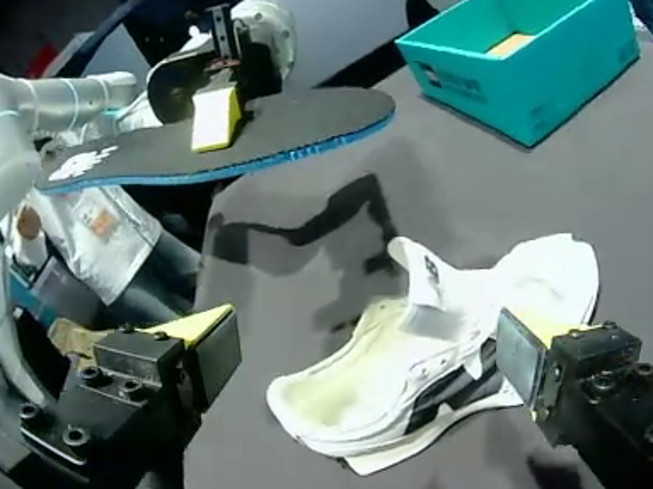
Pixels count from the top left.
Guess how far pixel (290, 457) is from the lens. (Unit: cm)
33.9 centimetres
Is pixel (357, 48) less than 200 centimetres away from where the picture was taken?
No
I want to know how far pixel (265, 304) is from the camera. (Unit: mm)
547 millimetres
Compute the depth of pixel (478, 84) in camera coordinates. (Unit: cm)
44.2 centimetres
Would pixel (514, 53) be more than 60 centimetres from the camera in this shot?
No
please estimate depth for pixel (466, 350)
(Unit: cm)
21.9 centimetres
